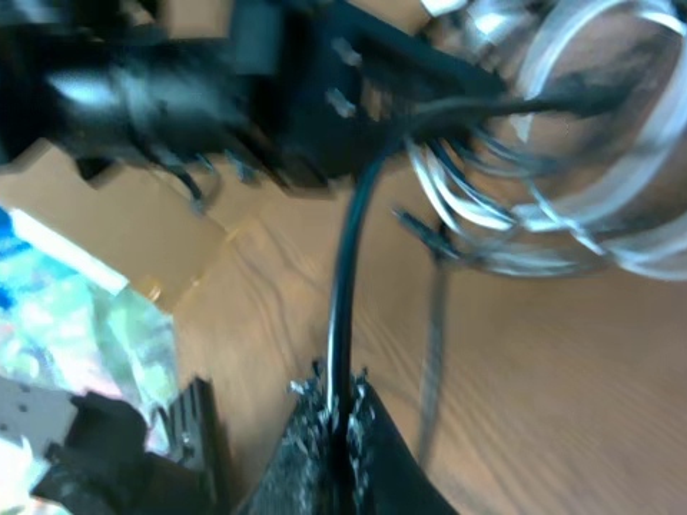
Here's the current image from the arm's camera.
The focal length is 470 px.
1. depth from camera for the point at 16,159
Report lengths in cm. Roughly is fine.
Estimated at 20 centimetres.
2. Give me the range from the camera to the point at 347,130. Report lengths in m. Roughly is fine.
I'd say 0.17 metres.
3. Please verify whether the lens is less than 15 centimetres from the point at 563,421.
no
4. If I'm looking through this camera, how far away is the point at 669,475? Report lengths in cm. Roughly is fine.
Maybe 23 centimetres.
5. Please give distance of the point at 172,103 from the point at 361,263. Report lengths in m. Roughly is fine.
Straight line: 0.38 metres.
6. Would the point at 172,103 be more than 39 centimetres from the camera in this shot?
no
